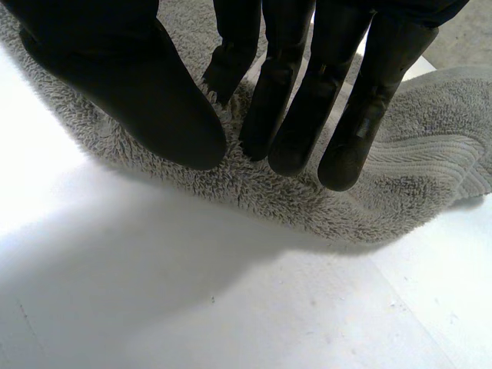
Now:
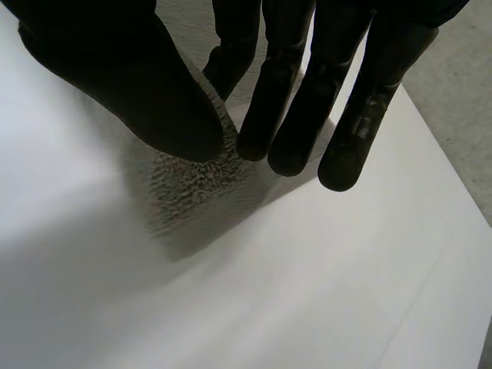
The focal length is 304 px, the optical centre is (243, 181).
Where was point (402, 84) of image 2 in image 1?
[487, 116]
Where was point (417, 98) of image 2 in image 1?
out of view
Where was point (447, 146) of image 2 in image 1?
out of view
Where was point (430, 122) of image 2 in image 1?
out of view
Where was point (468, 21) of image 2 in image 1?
out of view
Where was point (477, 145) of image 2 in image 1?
out of view
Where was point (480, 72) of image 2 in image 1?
out of view
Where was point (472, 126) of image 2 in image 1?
out of view
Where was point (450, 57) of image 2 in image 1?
out of view
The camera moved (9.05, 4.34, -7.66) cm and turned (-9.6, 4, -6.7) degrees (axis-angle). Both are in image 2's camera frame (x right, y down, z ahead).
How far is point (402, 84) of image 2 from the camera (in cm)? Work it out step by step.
Match in image 1: (487, 116)
Lens distortion: small
With the camera's turn undone = (487, 116) rotated by (9.6, -4, 6.7) degrees = (472, 94)
Shift in x = 472 - 402 = 70 px
Pixels from centre = 472 - 243 = 229 px
Depth = (focal length * move right - pixels from centre * move ahead) / shift = (304 * 9.05 - 229 * (-7.66)) / 70 = (2751.2 - (-1754.14)) / 70 = 4505.34 / 70 = 64.4 cm
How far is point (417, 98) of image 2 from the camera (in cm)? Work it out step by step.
Match in image 1: out of view, so can't triangulate
Estimated depth ~ 62.5 cm
